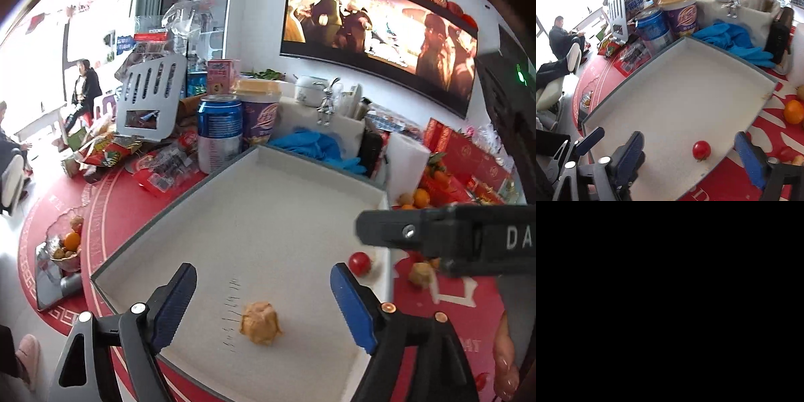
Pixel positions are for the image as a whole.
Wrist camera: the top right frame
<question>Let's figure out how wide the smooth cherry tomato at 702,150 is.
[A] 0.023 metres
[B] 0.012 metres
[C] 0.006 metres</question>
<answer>[A] 0.023 metres</answer>
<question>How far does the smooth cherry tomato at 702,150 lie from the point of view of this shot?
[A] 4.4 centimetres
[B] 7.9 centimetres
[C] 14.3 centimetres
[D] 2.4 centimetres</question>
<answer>[C] 14.3 centimetres</answer>
